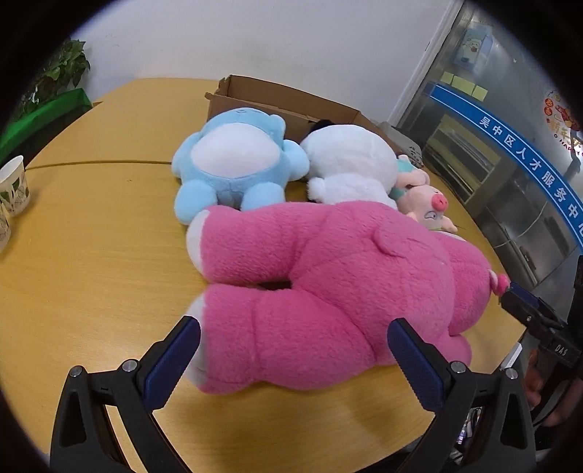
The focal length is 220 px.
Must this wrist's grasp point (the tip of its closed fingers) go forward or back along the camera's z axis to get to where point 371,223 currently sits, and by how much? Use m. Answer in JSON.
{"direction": "forward", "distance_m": 0.029}

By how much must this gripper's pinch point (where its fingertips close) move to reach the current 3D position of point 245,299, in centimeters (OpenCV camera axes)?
(-3.1, -0.2, 1.3)

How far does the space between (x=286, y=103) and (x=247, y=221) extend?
583mm

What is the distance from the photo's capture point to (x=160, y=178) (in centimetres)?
26.7

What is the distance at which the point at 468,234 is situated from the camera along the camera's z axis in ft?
1.81

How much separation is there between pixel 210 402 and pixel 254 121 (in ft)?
0.99

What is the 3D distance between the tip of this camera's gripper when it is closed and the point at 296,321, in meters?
0.01

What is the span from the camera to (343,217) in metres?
0.17

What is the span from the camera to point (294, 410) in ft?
0.51

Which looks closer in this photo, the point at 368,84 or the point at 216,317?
the point at 216,317

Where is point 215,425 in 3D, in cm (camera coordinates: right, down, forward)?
(-5.9, 13.5, 12.6)

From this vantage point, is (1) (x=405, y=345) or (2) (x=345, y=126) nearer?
(1) (x=405, y=345)

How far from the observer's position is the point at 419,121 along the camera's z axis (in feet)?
3.08

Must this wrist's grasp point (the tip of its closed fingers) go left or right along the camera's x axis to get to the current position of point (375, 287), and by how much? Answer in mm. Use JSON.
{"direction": "right", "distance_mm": 54}

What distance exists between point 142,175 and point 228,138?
0.15 m

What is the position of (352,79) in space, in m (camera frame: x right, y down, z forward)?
(0.289, -0.817, 0.811)

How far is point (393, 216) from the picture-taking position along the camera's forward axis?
0.17 metres

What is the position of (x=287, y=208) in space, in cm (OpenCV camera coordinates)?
(-0.4, -3.5, 18.5)

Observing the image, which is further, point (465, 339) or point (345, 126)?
point (345, 126)

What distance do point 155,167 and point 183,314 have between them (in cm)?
23.7

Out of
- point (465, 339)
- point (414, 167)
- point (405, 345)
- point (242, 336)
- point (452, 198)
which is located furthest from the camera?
point (452, 198)

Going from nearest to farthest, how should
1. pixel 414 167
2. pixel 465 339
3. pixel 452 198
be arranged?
pixel 465 339 → pixel 414 167 → pixel 452 198

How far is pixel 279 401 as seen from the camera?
157 millimetres

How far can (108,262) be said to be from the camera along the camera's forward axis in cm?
17.2

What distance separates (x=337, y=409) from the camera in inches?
6.44

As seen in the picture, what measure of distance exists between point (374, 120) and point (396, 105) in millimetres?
162

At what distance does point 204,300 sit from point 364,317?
4.13 inches
